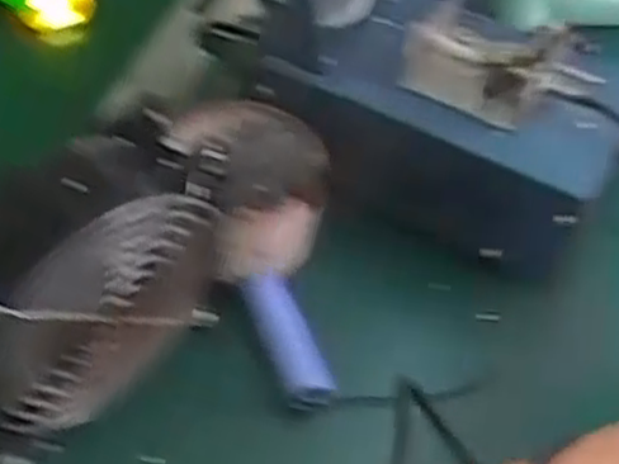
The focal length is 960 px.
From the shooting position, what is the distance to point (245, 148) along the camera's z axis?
492 millimetres

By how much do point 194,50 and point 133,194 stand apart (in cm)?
18.9

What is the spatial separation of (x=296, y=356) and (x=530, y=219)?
0.129 meters

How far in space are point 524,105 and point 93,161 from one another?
0.704 ft

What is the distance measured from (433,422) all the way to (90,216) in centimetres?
15.1

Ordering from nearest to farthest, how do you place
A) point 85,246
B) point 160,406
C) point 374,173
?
point 85,246, point 160,406, point 374,173

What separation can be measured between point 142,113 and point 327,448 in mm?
163

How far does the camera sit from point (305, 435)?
41.9 cm

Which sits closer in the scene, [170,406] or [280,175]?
[170,406]

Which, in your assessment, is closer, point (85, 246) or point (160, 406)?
point (85, 246)

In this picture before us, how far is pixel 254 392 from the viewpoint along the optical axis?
41.8 cm

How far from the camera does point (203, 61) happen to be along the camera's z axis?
52.4cm

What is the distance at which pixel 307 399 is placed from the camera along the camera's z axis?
424 millimetres

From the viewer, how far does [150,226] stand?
365mm

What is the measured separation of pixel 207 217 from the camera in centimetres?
38.0

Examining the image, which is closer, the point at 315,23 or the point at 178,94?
the point at 315,23

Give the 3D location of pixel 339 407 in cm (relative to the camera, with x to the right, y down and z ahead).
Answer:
(1.3, 7.7, 42.6)

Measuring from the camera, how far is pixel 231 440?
412mm

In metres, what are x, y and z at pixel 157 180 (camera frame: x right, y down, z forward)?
(-0.057, -0.019, 0.362)

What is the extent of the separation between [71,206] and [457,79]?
0.731ft

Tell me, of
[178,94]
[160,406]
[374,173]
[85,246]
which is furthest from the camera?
[178,94]

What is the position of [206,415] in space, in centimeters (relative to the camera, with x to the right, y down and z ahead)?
(-4.4, 7.7, 41.2)

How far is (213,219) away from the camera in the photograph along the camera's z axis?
1.259 ft
